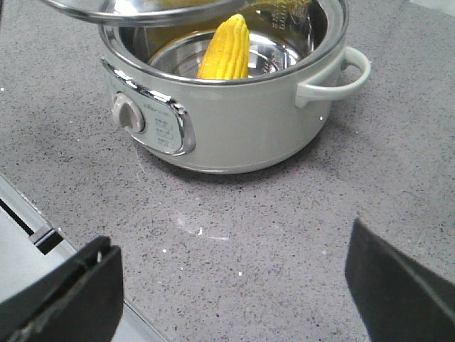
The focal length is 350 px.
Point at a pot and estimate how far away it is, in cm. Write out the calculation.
Location: (210, 126)
Edges: (112, 107), (369, 67)
Size in the image = sqrt((369 - 112)**2 + (107 - 67)**2) = 260 px
Physical size ~ 22.5 cm
Depth = focal length * physical size / size in the image = 350 * 22.5 / 260 = 30.3 cm
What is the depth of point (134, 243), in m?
0.333
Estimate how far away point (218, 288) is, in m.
0.305
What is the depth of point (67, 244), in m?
0.336
